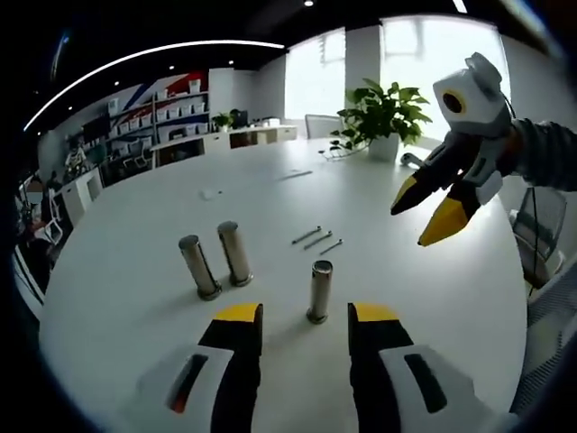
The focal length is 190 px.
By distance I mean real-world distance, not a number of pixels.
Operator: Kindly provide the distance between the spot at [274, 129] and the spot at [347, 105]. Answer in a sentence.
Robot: I get 4.2 feet.
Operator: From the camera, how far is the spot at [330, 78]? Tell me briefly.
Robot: Around 8.7 feet.
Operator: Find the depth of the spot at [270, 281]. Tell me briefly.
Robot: Roughly 0.6 feet.
